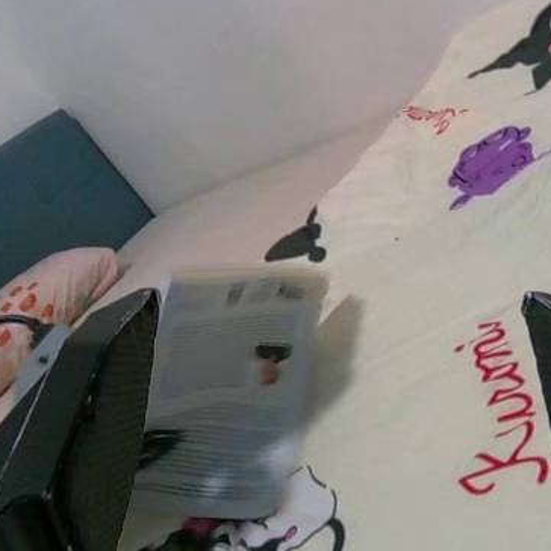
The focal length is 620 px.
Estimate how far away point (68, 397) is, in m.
0.08
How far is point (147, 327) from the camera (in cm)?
10.0
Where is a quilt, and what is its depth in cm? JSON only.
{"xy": [536, 268], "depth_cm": 41.5}
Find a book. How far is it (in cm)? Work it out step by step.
Pixel: (235, 382)
Edges: (211, 517), (247, 266)
Apparent size = √((247 - 211)² + (517 - 266)²) = 254 px
Physical size ≈ 18.1 cm
Distance from the camera = focal length · physical size / apparent size = 620 · 18.1 / 254 = 44.2 cm
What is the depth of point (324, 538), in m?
0.32
